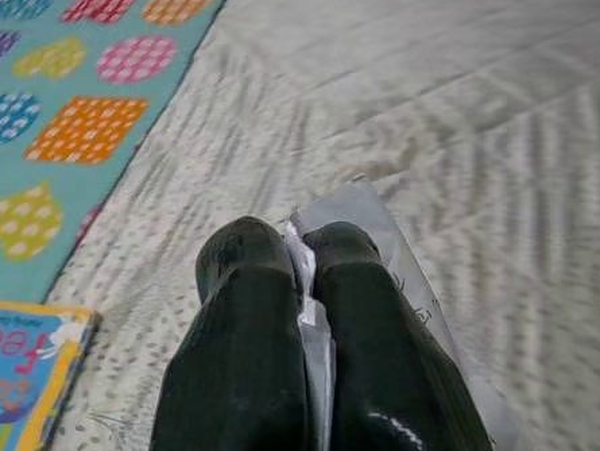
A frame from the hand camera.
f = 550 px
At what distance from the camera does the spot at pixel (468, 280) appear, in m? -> ~0.512 metres
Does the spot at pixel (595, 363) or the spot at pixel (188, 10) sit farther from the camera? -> The spot at pixel (188, 10)
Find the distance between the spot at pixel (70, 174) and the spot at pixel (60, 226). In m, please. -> ~0.087 metres
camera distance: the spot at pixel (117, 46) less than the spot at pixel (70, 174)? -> No
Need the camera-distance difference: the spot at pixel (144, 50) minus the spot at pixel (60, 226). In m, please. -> ~0.232 metres
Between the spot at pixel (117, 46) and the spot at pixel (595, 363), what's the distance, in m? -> ~0.769 metres
